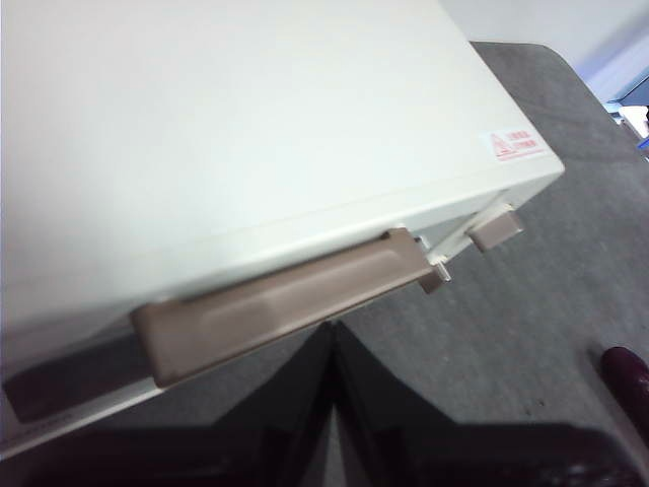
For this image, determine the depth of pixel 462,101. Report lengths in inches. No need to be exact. 11 inches
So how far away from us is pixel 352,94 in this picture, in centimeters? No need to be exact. 25 centimeters
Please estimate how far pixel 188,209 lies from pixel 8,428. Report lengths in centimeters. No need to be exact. 15 centimeters
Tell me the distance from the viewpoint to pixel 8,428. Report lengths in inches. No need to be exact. 8 inches
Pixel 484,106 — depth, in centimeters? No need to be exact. 30 centimeters
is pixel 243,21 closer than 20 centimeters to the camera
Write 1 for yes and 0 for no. 0
